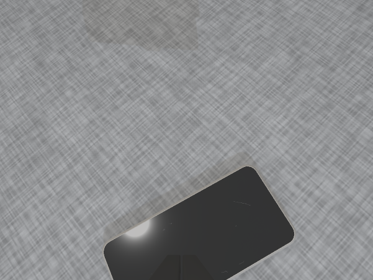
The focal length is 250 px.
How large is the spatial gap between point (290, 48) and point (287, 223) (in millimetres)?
168

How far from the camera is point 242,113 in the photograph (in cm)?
23.7

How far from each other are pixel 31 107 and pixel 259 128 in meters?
0.227

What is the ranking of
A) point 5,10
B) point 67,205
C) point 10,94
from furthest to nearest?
point 5,10 → point 10,94 → point 67,205

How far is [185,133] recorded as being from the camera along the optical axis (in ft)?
0.772

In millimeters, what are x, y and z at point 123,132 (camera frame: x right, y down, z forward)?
(-60, -7, 240)

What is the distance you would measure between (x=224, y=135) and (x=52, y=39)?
21.9cm

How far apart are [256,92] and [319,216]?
0.395ft

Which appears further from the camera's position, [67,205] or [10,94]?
[10,94]

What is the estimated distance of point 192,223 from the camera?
204 millimetres

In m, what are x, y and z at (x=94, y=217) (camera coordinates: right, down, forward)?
(-0.080, 0.067, 0.219)

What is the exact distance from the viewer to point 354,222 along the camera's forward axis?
0.669 ft

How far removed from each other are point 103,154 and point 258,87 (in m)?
0.161

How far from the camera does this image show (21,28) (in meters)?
0.286

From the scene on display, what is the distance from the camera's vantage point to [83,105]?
251mm

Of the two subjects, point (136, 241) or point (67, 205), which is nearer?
point (136, 241)

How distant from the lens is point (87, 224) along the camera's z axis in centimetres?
21.7

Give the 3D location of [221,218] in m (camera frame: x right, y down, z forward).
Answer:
(0.028, 0.062, 0.204)

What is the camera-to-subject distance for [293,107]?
236mm

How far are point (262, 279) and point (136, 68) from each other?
0.220 m

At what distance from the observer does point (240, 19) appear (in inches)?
10.55

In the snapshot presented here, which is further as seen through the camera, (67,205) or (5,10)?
(5,10)

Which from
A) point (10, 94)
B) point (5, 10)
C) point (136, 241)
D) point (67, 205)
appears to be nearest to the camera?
point (136, 241)
